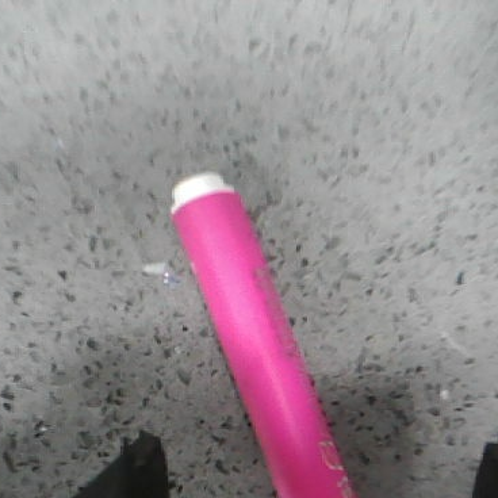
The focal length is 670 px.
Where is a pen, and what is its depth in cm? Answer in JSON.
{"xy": [280, 408], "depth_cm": 13.9}
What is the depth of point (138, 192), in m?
0.15
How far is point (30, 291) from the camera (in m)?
0.15
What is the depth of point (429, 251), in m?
0.16
